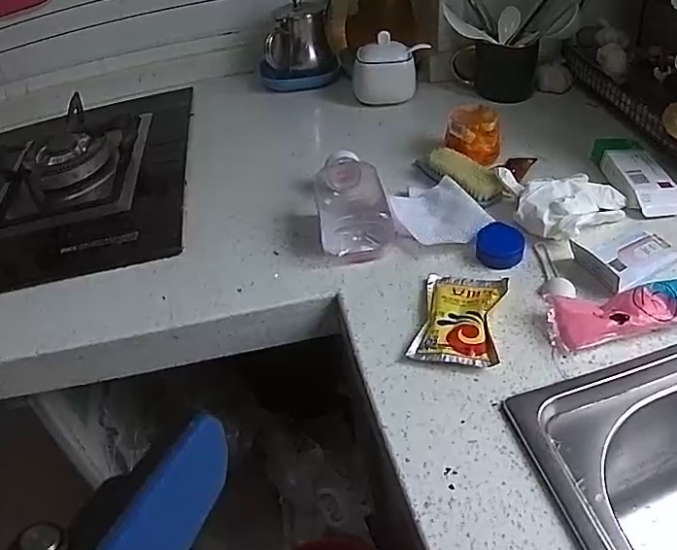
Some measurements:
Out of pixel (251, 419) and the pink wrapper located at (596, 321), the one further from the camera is pixel (251, 419).
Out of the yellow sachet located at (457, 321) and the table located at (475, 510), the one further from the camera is the yellow sachet.
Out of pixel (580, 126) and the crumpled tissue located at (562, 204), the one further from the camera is pixel (580, 126).
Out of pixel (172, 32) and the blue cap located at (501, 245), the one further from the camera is pixel (172, 32).
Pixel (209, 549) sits 0.93 m from the camera.
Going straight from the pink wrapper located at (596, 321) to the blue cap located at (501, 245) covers 0.11 m.
